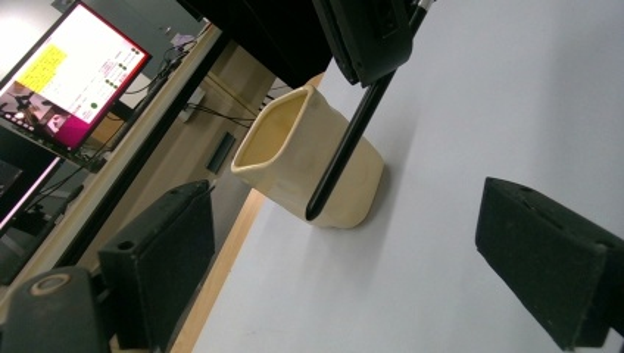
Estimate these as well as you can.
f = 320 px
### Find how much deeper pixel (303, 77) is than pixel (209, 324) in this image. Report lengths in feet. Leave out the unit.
3.4

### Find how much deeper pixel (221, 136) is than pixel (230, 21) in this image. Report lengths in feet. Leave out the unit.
0.9

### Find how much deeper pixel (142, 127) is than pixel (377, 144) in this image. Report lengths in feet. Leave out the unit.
2.9

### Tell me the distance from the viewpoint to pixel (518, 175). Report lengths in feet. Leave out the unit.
0.7

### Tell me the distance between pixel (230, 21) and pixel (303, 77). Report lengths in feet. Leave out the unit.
1.2

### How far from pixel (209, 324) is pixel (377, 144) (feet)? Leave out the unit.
0.9

